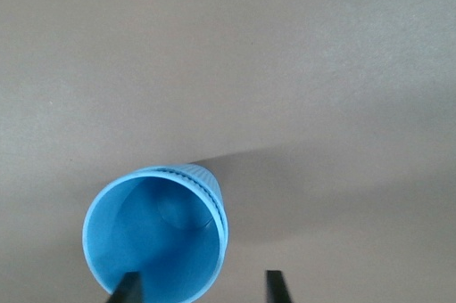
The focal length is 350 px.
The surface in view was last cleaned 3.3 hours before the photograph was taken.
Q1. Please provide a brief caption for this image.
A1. A blue cup casts a shadow on a plain surface before a gripper.

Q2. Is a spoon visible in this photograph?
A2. No, a spoon is not visible in this photograph.

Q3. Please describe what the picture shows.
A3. The picture shows an open blue cup with a ridged exterior on a plain greyish-beige surface, with two dark gripper tips at the bottom edge.

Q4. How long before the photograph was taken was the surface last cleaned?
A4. The surface was last cleaned 3.3 hours before the photograph was taken.

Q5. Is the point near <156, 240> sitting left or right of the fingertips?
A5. left

